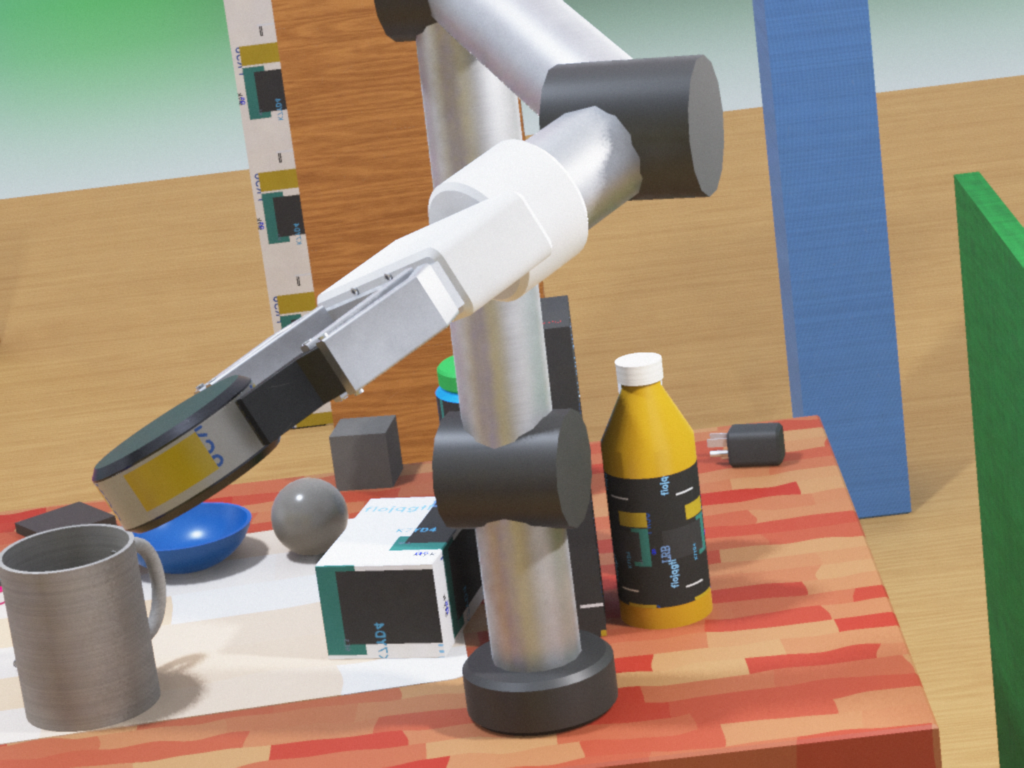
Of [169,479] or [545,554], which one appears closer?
[169,479]

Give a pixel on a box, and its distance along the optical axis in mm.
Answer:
[398, 583], 1800 mm

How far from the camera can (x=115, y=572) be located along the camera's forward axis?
175.2 centimetres

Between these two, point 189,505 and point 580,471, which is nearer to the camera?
point 189,505

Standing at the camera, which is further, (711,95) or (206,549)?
(206,549)

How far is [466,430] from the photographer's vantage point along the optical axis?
1.652 m

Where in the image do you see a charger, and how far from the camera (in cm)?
(750, 444), 209.2 cm

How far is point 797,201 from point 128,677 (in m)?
2.029

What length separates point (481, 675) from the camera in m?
1.685

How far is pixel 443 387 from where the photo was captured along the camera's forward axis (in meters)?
2.056

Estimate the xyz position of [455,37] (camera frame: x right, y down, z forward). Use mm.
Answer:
(-32, -194, 1547)

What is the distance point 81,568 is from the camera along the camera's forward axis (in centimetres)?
173.7

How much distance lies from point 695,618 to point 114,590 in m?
0.379

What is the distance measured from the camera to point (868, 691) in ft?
5.504

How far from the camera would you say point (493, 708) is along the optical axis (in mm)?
1675

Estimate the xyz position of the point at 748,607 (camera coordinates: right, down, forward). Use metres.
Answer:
(0.157, 0.148, 1.831)

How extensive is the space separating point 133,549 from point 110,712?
0.105 meters

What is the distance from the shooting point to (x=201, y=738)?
1733 millimetres

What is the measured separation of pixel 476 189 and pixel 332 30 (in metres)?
2.043
